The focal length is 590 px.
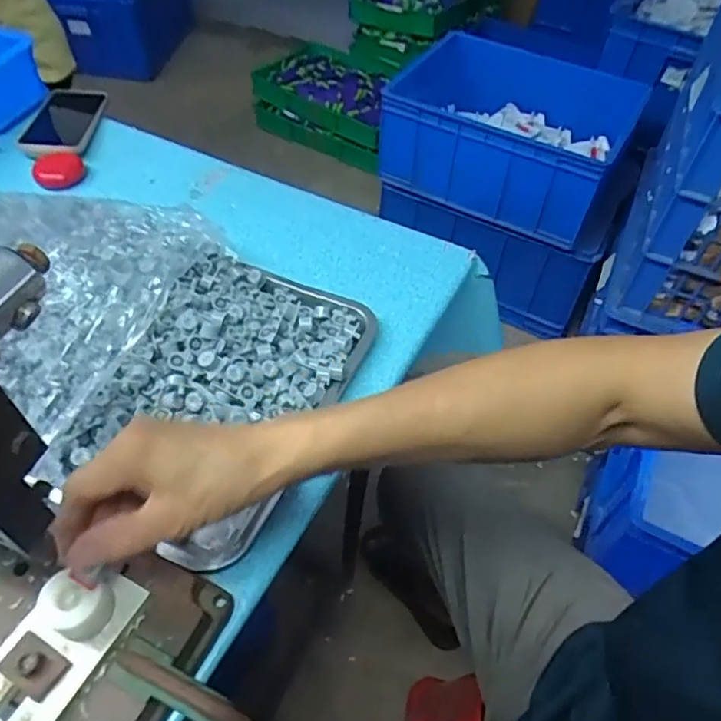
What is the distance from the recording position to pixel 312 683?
40.42 inches

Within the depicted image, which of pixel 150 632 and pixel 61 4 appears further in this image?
pixel 61 4

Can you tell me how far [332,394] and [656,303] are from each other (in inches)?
30.03

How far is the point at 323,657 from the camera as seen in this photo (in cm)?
105.6

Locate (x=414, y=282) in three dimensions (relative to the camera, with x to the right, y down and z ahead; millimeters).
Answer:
(56, -81, 618)

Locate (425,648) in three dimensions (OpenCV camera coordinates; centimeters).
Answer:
(12.1, 53.3, 109.6)

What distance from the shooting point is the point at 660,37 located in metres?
1.783

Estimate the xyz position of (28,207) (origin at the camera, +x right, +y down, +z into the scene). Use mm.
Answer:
(-347, -160, 618)

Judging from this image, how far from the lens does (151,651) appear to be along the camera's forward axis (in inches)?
14.37

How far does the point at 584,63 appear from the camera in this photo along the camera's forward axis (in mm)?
1567

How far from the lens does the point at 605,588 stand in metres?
0.586

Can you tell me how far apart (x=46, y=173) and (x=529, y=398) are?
2.015 feet

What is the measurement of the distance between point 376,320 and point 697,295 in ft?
2.253

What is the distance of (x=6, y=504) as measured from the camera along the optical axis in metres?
0.261

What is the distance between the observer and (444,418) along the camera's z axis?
367 mm

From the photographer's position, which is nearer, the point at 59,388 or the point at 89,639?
the point at 89,639

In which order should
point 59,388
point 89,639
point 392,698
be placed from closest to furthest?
point 89,639, point 59,388, point 392,698

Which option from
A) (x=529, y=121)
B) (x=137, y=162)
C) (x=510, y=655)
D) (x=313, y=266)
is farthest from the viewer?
(x=529, y=121)

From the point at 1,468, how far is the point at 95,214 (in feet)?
1.352

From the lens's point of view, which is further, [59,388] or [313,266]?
[313,266]

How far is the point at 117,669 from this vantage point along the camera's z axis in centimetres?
35.6

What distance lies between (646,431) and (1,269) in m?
0.366

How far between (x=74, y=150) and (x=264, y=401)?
44.1 cm
